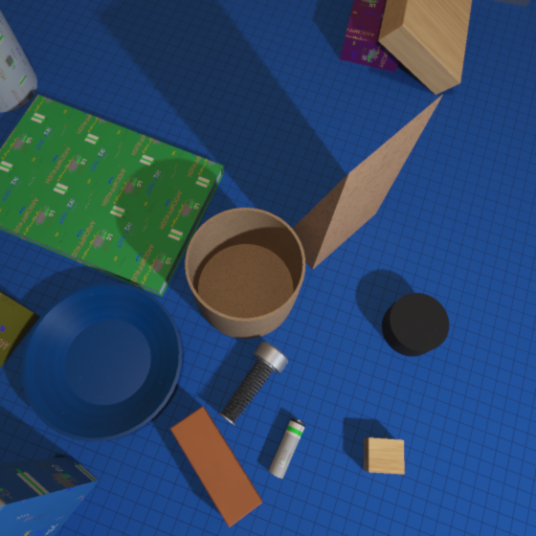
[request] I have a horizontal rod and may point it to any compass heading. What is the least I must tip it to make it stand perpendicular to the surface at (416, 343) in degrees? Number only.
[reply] 90
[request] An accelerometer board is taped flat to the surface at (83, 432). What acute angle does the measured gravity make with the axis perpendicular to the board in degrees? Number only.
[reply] 34
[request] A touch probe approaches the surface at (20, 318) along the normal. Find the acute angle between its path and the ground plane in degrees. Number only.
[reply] 0
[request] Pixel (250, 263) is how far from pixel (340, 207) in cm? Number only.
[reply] 14.6
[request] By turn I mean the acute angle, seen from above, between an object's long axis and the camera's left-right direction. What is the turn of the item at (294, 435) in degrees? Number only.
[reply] 65
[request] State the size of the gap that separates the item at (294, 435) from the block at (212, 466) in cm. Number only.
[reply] 1.7
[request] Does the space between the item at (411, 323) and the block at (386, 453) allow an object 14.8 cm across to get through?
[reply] no
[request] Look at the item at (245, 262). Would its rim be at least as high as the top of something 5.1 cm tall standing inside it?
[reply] yes
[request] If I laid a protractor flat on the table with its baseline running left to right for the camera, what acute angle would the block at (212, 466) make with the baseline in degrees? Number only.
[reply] 56
